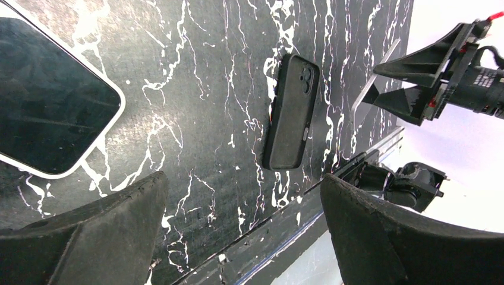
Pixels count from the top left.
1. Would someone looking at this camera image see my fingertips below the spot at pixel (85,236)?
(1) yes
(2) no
(2) no
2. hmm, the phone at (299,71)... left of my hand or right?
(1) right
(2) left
(1) right
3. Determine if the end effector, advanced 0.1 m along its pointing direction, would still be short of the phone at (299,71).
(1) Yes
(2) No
(1) Yes
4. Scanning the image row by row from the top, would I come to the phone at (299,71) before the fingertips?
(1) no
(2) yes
(2) yes
